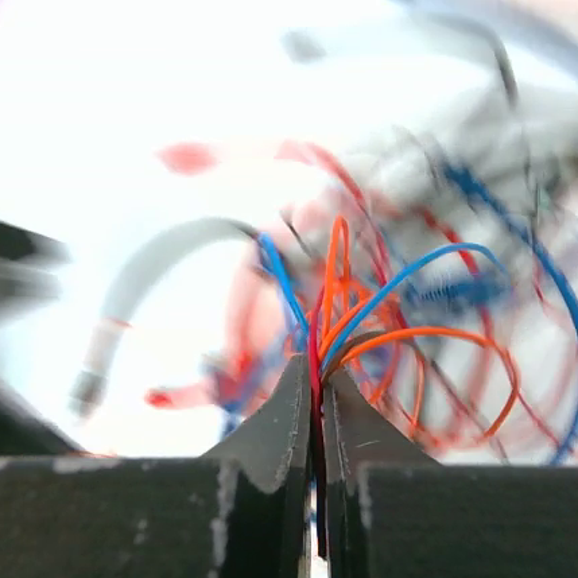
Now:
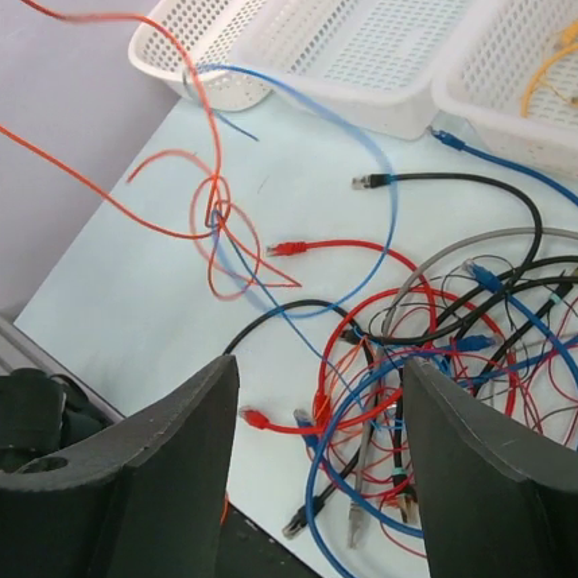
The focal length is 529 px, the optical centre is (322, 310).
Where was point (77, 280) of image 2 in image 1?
out of view
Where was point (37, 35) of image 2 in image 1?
out of view
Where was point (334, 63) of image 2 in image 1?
out of view
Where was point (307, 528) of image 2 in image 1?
hidden
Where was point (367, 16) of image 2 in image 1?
out of view
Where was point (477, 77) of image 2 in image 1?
out of view
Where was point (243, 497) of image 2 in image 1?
hidden
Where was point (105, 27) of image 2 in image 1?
out of view
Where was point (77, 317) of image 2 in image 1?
out of view
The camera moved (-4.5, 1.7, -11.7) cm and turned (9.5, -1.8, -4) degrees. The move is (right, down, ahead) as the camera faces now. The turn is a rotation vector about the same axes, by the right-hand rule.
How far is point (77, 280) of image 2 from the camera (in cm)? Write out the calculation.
In image 1: out of view, so can't triangulate
Estimated depth ≈ 69.8 cm
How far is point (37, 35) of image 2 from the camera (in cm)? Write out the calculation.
In image 1: out of view, so can't triangulate
Estimated depth ≈ 65.3 cm
